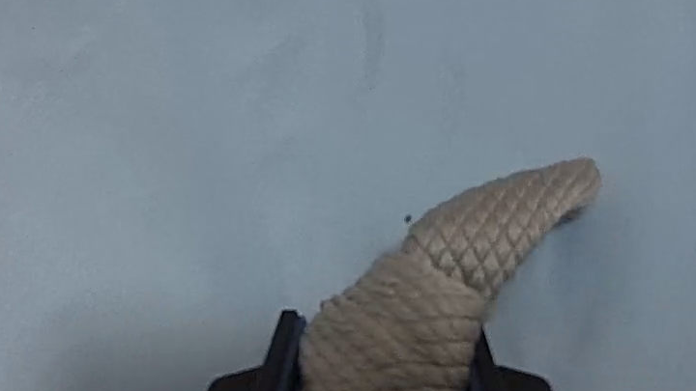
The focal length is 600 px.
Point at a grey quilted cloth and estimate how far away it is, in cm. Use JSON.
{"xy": [389, 349], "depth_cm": 9.9}
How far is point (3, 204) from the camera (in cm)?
14.1
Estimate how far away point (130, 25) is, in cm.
18.3
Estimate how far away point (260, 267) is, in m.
0.131
